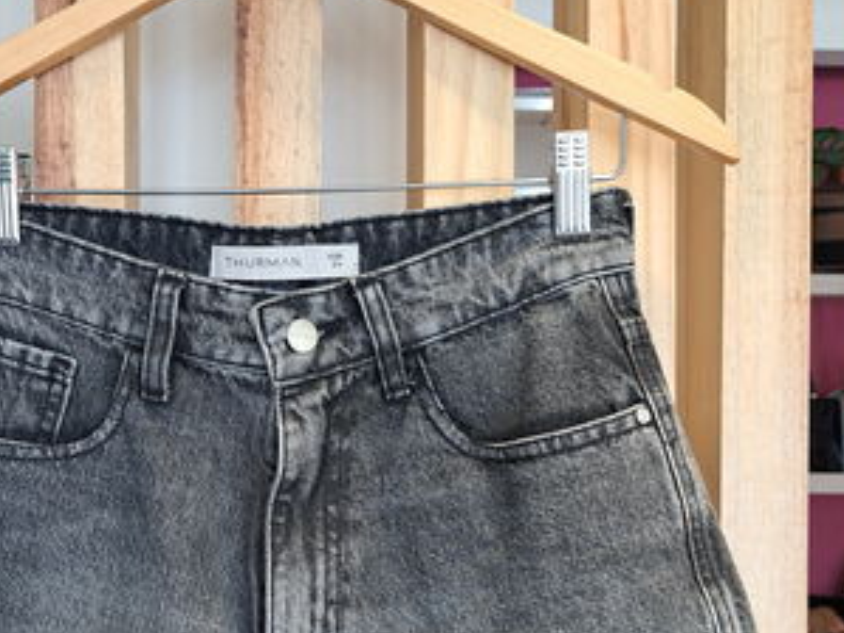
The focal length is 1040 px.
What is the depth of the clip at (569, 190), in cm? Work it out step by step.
Endpoints: (572, 130), (572, 236)
True size ~ 5.0 cm
Size in the image = 236 - 130 = 106 px
Distance from the camera = focal length * true size / size in the image = 1040 * 5.0 / 106 = 49.1 cm
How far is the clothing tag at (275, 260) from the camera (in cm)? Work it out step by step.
Endpoints: (209, 265), (359, 261)
True size ~ 7.4 cm
Size in the image = sqrt((359 - 209)**2 + (265 - 261)**2) = 150 px
Distance from the camera = focal length * true size / size in the image = 1040 * 7.4 / 150 = 51.3 cm
